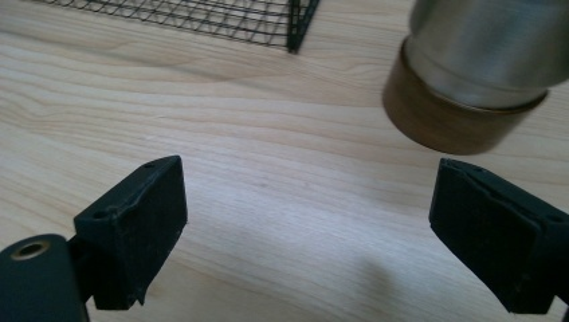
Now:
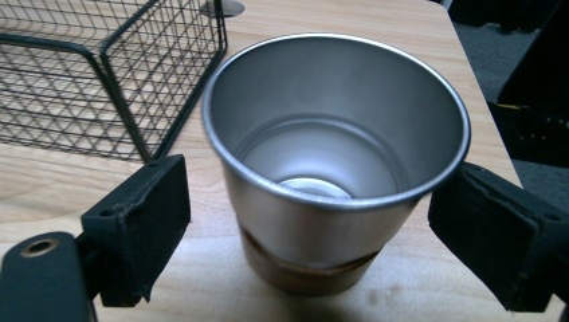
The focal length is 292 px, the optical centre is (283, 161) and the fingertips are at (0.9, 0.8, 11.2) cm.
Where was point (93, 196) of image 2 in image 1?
[245, 69]
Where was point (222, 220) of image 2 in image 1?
[364, 96]
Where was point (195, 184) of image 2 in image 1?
[332, 67]
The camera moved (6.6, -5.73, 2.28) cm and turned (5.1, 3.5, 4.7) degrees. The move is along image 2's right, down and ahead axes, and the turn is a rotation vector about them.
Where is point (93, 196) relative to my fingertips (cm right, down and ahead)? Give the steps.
In image 1: (245, 69)
Lens distortion: small
Without the rotation = (245, 69) rotated by (-5.1, -3.5, -4.7) degrees = (222, 100)
Shift in x = 222 - 93 = 129 px
Pixels from centre = 222 - 283 = -61 px
Depth = (focal length * move right - pixels from centre * move ahead) / shift = (292 * 6.6 - (-61) * 2.28) / 129 = (1927.2 - (-139.08)) / 129 = 2066.28 / 129 = 16.0 cm
Right of the camera = (x - centre x) * depth / focal length = (93 - 283) * 16.0 / 292 = -10.4 cm
Down from the camera = (y - centre y) * depth / focal length = (196 - 161) * 16.0 / 292 = 1.9 cm
Offset = (right, down, depth) - fingertips = (-10.4, 1.9, 16.0) - (0.9, 0.8, 11.2) = (-11.3, 1.1, 4.8) cm
Is that point where the fingertips would close? no
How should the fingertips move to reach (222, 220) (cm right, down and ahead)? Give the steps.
In image 1: (364, 96)
Lens distortion: small
Without the rotation = (364, 96) rotated by (-5.1, -3.5, -4.7) degrees = (340, 118)
Shift in x = 340 - 222 = 118 px
Pixels from centre = 340 - 283 = 57 px
Depth = (focal length * move right - pixels from centre * move ahead) / shift = (292 * 6.6 - 57 * 2.28) / 118 = (1927.2 - 129.96) / 118 = 1797.24 / 118 = 15.2 cm
Right of the camera = (x - centre x) * depth / focal length = (222 - 283) * 15.2 / 292 = -3.2 cm
Down from the camera = (y - centre y) * depth / focal length = (220 - 161) * 15.2 / 292 = 3.1 cm
Offset = (right, down, depth) - fingertips = (-3.2, 3.1, 15.2) - (0.9, 0.8, 11.2) = (-4.1, 2.3, 4.0) cm
Is that point where the fingertips would close? no
